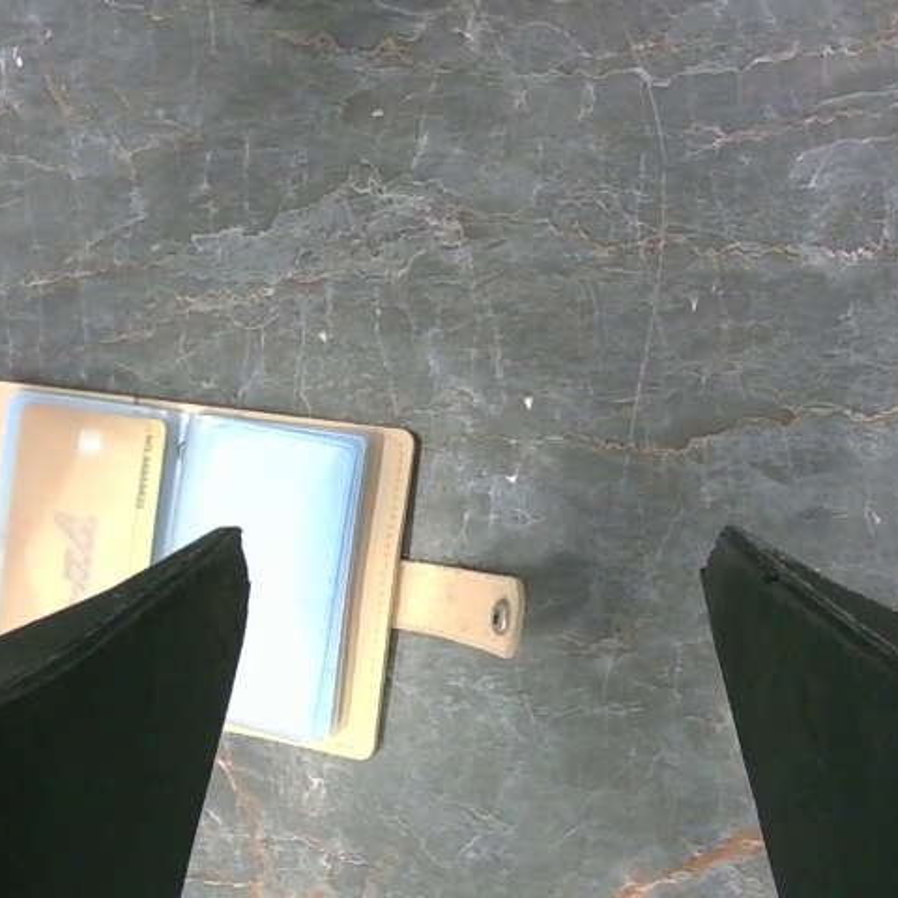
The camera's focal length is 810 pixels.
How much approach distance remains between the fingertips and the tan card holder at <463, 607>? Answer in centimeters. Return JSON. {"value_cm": 3.5}
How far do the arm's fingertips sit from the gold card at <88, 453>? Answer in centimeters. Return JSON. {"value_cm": 18.2}
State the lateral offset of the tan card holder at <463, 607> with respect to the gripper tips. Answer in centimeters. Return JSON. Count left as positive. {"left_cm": 0.5}
